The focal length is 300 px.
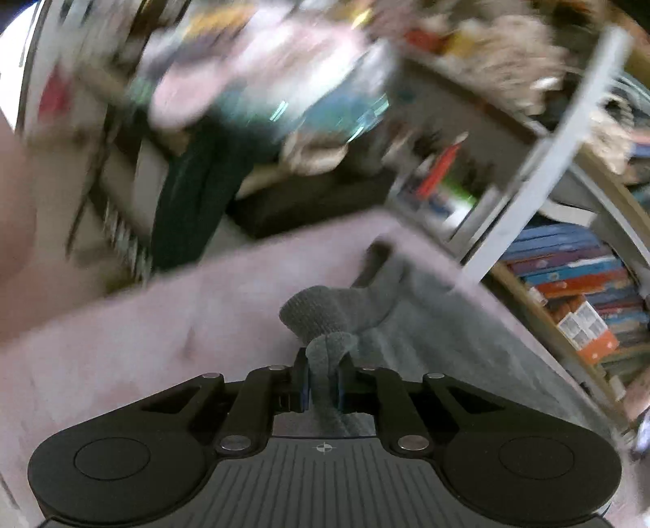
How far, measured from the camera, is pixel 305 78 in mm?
294

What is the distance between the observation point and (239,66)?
0.962ft

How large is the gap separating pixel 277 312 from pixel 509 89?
0.491 m

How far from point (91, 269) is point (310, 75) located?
1.029m

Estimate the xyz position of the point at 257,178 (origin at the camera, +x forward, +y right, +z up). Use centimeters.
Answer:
(33.7, -8.0, 12.0)

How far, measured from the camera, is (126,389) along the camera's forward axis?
12.1 centimetres

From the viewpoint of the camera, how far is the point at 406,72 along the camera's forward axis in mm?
652

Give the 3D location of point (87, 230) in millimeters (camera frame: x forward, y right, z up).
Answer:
(957, -987, 209)

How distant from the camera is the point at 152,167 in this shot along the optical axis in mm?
937

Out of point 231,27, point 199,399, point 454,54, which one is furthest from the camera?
point 454,54

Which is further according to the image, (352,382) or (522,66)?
(522,66)

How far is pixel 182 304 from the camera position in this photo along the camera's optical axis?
0.178 m

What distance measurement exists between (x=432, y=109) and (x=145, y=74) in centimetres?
68.4

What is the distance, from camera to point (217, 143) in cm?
29.3

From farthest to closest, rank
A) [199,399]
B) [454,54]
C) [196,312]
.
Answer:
[454,54] > [196,312] > [199,399]

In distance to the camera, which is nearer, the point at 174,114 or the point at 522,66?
the point at 174,114

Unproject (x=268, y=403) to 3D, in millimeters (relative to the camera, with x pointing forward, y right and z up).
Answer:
(77, -15, -33)

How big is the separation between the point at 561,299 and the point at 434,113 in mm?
558

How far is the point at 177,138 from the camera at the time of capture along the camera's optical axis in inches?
12.28

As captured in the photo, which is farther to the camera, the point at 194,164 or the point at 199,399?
the point at 194,164

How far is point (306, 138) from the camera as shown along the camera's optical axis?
0.394 meters

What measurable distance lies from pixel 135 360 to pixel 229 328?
0.212 ft

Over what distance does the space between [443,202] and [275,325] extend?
18.00 inches
